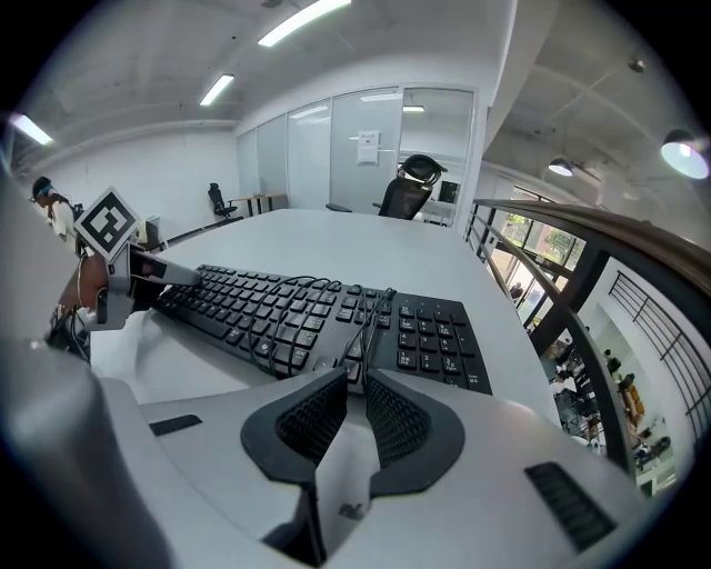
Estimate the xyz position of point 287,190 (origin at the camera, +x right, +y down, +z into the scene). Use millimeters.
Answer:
(-1324, -1834, 2804)

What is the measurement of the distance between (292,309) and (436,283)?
9.05 inches

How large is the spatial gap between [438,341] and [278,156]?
3.809 m

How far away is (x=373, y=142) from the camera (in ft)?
5.943

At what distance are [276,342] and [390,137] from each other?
2547mm

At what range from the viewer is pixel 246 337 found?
134mm

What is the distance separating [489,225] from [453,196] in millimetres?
2297

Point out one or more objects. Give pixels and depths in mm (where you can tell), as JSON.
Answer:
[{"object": "black cable", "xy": [367, 317]}, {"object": "narrow slit", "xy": [359, 378], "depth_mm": 111}]

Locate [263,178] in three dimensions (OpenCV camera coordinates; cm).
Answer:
(-197.5, -231.0, 293.6)

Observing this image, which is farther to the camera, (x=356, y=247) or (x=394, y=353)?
(x=356, y=247)

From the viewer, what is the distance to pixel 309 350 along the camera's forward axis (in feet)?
0.426

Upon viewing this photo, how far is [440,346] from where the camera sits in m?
0.132

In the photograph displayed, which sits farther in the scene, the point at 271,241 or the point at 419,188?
the point at 419,188

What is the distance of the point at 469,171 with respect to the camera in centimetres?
147.3

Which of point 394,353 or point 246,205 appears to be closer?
point 394,353

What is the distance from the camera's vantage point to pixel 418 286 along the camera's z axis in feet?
0.866

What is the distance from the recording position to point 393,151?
1780 mm

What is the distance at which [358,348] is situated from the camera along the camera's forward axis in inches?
5.13
